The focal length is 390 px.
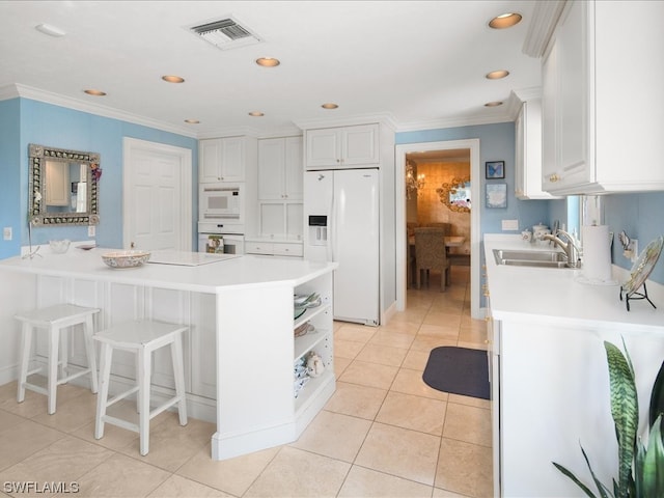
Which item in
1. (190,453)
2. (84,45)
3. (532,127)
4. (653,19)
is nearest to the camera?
(653,19)

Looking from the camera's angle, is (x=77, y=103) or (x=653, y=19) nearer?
(x=653, y=19)

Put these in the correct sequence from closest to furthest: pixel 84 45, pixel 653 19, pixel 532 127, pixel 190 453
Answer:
pixel 653 19, pixel 190 453, pixel 84 45, pixel 532 127

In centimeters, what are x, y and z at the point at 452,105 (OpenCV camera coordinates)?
(118, -140, 383)

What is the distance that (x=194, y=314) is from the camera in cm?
228

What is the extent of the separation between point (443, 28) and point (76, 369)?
3.30 meters

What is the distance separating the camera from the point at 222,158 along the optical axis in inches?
202

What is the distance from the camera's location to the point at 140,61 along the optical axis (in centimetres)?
278

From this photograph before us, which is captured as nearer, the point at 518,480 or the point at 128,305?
the point at 518,480

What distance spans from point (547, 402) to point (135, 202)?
4421mm

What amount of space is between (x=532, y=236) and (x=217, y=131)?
393cm

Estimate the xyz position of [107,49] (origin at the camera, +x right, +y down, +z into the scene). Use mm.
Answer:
(-1471, -1308, 2582)

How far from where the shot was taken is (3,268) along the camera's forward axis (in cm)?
255

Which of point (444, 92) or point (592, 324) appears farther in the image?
point (444, 92)

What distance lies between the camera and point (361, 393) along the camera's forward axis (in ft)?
8.81

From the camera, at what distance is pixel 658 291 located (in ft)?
5.17

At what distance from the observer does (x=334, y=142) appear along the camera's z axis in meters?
4.36

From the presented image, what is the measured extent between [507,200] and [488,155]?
549 millimetres

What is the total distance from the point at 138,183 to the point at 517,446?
4.46m

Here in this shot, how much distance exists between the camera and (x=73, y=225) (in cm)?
378

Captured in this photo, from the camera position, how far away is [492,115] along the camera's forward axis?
4.20 meters

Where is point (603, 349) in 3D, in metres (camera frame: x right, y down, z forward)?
(0.93, 0.34, 1.35)

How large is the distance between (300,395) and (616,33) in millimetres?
2212
